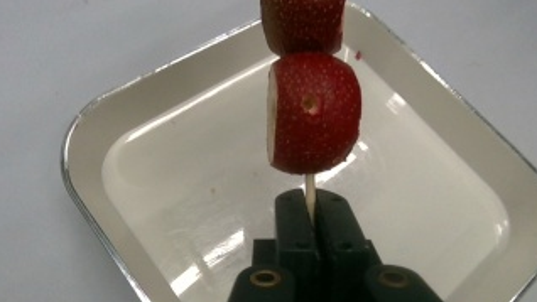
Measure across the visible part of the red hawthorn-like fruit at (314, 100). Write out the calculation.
True span ≈ 2.8 cm
Opposite edges: (314, 53), (314, 172)
Apparent span = 172 - 53 = 119 px
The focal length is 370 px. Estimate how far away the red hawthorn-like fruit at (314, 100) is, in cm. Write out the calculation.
Depth = focal length * true span / apparent span = 370 * 2.8 / 119 = 8.7 cm
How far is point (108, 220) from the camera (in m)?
0.128
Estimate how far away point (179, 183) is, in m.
0.144
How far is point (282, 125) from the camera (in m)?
0.086
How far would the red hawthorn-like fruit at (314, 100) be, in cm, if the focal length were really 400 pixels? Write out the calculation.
Depth = focal length * true span / apparent span = 400 * 2.8 / 119 = 9.4 cm
